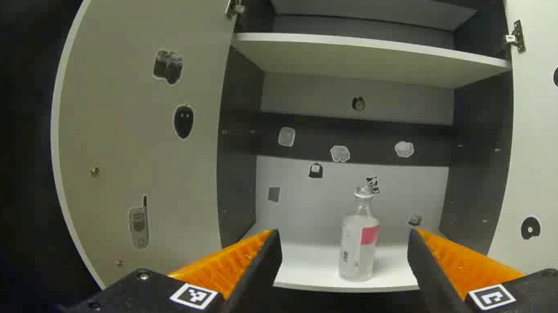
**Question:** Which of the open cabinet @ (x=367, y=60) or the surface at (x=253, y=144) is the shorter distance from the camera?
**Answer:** the open cabinet @ (x=367, y=60)

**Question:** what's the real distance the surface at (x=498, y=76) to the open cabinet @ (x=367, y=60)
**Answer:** approx. 25.0 centimetres

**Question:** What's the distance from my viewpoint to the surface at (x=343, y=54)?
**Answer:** approx. 39.0 centimetres

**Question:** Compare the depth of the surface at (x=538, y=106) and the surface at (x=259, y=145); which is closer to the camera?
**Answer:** the surface at (x=538, y=106)

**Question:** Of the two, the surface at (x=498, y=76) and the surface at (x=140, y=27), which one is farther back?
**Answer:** the surface at (x=498, y=76)

